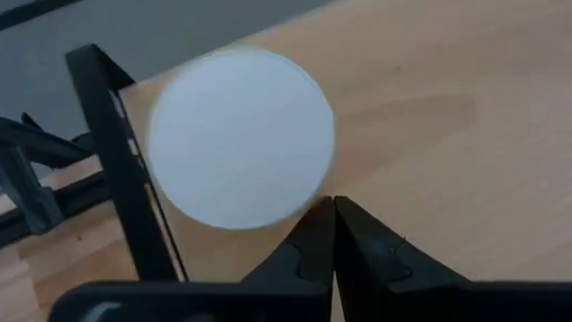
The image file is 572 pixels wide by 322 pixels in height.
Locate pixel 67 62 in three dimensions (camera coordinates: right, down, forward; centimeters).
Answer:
(-7.7, -3.5, 12.8)

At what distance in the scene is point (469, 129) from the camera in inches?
5.71

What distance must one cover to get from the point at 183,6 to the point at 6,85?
2.295 ft

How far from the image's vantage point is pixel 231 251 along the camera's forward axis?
14.1 centimetres

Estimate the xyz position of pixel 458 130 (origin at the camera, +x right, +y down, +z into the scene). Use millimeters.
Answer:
(73, -13, 145)

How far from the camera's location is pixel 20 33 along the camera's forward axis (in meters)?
1.34

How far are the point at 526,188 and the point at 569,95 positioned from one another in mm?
47

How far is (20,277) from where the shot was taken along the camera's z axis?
0.29 m

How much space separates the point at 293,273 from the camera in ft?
0.20

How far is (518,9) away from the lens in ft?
0.51

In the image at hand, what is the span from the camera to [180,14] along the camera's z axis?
3.963ft

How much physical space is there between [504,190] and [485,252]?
2.6cm

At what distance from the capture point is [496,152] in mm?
143

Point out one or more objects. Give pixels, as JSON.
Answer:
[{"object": "white bottle cap", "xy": [243, 134]}]

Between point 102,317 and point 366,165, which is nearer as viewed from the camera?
point 102,317

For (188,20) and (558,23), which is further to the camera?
(188,20)

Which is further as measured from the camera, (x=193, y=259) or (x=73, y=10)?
(x=73, y=10)

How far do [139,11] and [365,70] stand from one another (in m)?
1.27
